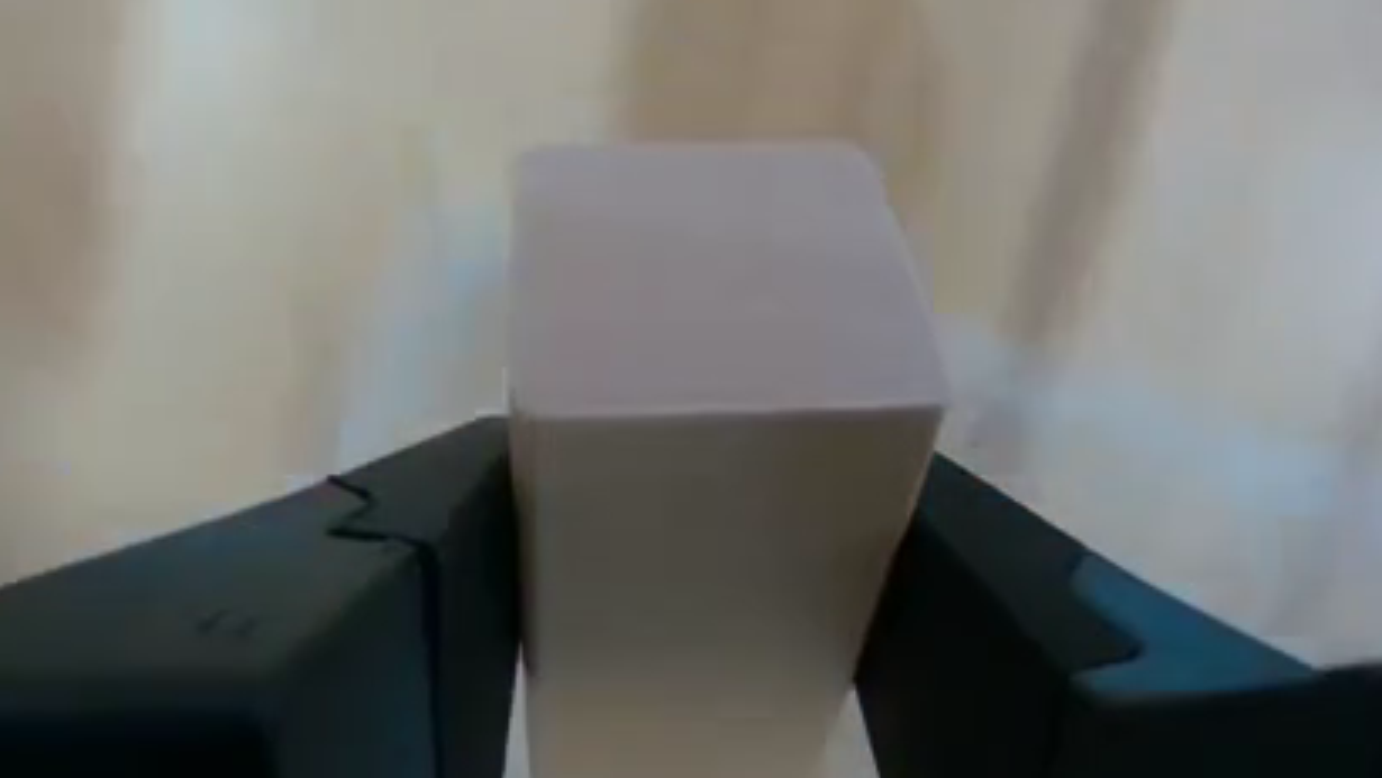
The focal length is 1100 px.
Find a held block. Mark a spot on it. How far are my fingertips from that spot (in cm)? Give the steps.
Where the fingertips would meet: at (668, 474), depth ≈ 11.0 cm
Held block: at (723, 426), depth ≈ 7.4 cm
Ahead = object depth - fingertip depth = 7.4 - 11.0 = -3.6 cm
Right of the fingertips ≈ 0.0 cm
Down from the fingertips ≈ -0.9 cm
Total distance = √(ahead² + right² + down²) = √((-3.6)² + 0.0² + (-0.9)²) = 3.7 cm
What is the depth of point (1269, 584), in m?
0.23
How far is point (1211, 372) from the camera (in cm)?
22.7
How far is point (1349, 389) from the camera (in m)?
0.23
